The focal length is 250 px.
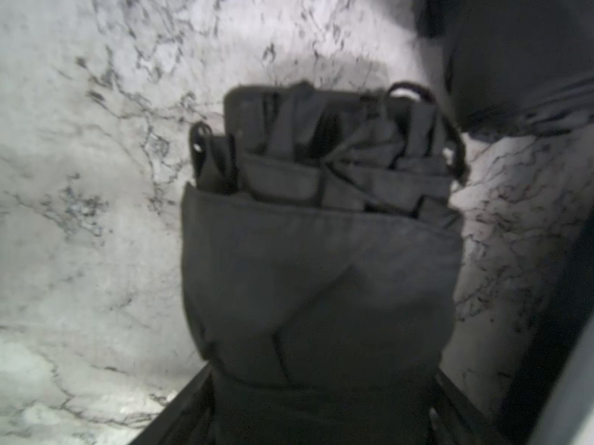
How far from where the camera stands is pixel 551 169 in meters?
0.087

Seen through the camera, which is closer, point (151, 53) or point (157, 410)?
point (151, 53)

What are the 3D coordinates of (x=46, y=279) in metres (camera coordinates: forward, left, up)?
(0.098, 0.092, -0.020)

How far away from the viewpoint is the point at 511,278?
0.312ft

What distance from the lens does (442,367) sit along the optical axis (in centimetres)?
10.3

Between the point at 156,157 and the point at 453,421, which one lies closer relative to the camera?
the point at 453,421

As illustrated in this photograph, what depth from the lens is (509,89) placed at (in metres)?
0.059

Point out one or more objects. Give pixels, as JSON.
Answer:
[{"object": "black umbrella", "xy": [316, 262]}]

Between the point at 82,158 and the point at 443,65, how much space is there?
0.411 feet

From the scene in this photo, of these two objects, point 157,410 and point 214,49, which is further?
point 157,410

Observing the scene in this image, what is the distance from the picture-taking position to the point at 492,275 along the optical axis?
0.095 meters

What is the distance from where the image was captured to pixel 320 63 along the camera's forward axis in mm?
83

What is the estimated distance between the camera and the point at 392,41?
0.265 ft

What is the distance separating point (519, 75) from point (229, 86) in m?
0.081

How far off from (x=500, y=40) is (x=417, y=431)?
0.317 ft

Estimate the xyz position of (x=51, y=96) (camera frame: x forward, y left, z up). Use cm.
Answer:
(8.7, 7.8, 3.8)

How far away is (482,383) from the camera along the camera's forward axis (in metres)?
0.104

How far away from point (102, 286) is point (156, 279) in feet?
0.067
